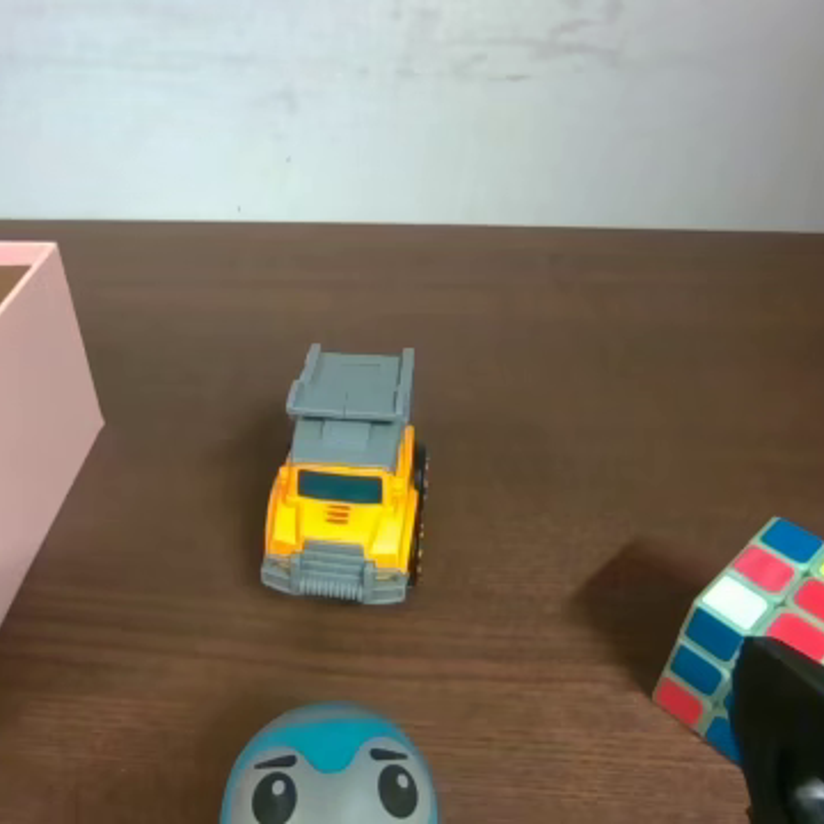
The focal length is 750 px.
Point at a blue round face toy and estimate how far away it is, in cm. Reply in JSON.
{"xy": [328, 767], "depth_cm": 18.6}
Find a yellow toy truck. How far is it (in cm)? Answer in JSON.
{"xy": [344, 525], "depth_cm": 27.5}
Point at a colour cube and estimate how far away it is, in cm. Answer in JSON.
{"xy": [795, 593], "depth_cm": 23.0}
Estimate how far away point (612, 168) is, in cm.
57.1
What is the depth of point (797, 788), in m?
0.081
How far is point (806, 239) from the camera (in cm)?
58.2
